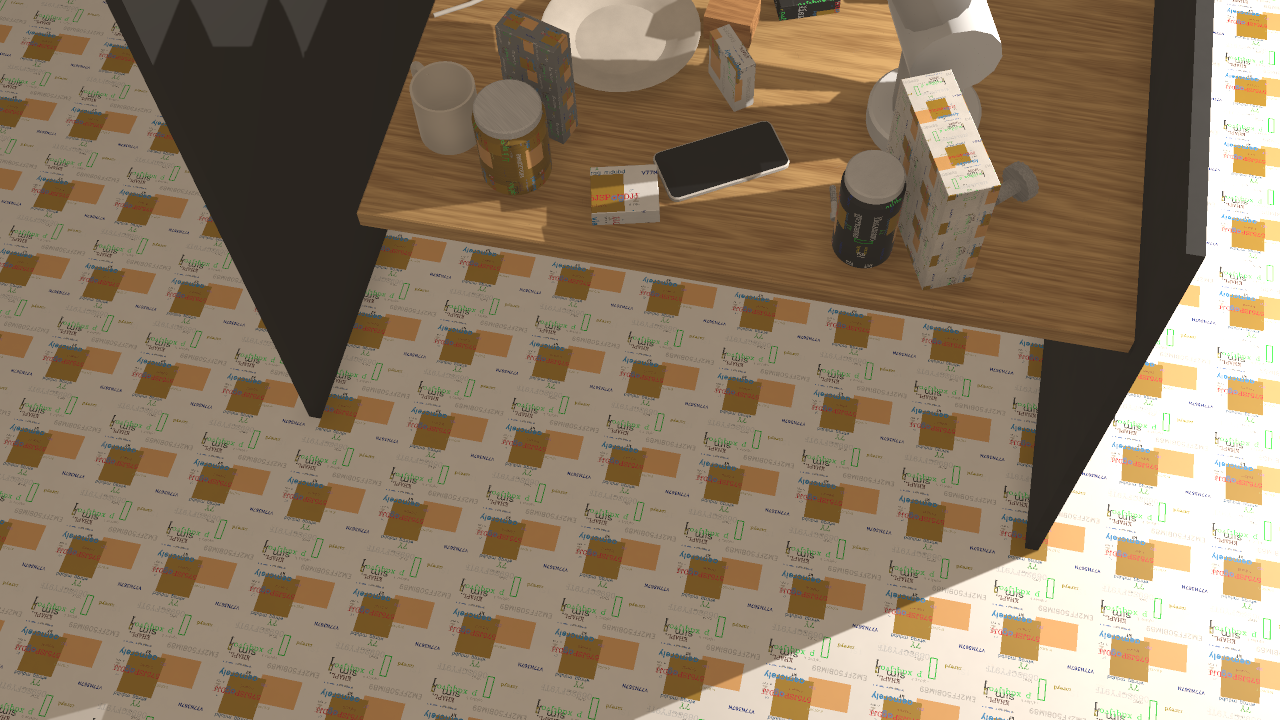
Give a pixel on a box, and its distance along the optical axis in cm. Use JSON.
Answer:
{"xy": [624, 194], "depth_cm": 179.0}

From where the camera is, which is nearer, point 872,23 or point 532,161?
point 532,161

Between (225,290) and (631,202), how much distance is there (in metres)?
1.000

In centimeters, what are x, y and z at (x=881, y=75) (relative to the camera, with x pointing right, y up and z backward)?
(31.2, 36.7, -190.3)

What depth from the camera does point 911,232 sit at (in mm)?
1738

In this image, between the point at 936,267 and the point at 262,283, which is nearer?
the point at 936,267

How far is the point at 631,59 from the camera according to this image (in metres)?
1.921

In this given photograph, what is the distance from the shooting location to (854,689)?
2.142 meters

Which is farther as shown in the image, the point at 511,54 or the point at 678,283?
the point at 678,283

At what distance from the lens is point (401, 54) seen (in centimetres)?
246.3

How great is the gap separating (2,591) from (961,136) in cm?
158.5

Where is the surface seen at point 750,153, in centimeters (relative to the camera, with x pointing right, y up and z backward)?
(13.8, 25.8, -183.8)

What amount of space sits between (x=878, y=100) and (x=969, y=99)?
11.3 centimetres

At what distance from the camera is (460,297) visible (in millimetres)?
2483

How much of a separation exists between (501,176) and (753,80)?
13.36 inches

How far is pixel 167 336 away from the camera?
8.070 ft

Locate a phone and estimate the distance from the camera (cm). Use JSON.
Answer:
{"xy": [720, 161], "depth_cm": 183.3}

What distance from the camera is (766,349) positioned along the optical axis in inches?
95.26

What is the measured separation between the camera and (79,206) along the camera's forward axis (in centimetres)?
259.3
